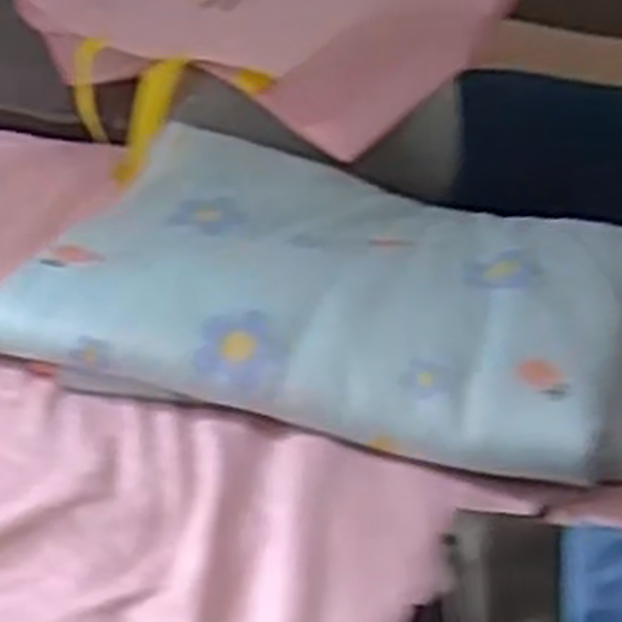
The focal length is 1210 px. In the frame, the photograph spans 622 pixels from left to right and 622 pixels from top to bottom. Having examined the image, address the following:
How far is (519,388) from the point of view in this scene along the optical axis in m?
0.91

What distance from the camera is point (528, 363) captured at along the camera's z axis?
35.78 inches

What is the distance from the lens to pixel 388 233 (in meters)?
1.11

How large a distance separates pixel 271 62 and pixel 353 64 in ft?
0.28

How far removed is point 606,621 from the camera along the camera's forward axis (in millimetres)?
734

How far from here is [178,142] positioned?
1244mm

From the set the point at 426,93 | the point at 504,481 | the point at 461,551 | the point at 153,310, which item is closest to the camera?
the point at 461,551

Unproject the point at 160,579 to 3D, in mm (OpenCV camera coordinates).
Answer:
(-97, 173, 781)

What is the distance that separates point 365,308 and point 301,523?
0.638 feet

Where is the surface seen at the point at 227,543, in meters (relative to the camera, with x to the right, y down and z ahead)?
(-0.057, 0.157, 0.822)

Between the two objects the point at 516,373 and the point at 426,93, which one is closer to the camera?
the point at 516,373

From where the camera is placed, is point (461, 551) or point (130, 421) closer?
point (461, 551)

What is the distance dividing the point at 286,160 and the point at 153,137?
0.15 meters

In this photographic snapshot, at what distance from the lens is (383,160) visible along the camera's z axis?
1236mm

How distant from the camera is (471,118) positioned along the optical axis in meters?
1.27

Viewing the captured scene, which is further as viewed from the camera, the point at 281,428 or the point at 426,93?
the point at 426,93

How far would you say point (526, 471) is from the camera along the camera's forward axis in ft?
2.92

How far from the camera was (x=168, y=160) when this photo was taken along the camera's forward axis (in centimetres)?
123.3

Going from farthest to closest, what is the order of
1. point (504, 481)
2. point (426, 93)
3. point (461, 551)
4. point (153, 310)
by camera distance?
1. point (426, 93)
2. point (153, 310)
3. point (504, 481)
4. point (461, 551)

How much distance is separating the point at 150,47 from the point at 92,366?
18.77 inches

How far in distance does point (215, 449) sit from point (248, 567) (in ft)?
0.49

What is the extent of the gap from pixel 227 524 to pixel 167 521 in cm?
4.2

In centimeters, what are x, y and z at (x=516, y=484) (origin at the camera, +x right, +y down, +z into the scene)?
(15.1, 12.8, 90.9)
